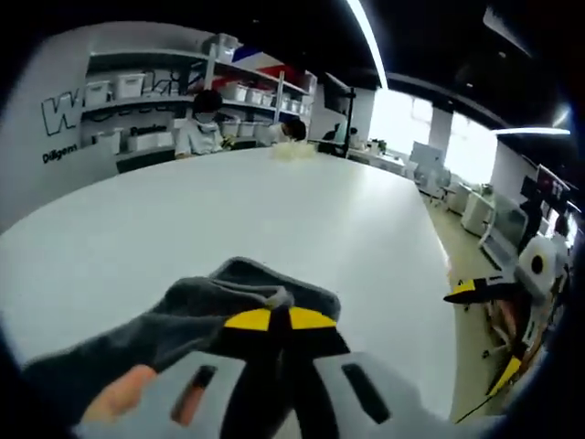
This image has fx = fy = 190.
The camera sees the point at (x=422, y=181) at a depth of 442 centimetres.
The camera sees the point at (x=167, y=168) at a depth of 75 centimetres.
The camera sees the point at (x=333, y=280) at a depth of 29 centimetres.
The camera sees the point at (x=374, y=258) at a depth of 35 centimetres.
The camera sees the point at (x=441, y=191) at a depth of 422 centimetres.
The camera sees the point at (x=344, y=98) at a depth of 167 centimetres.
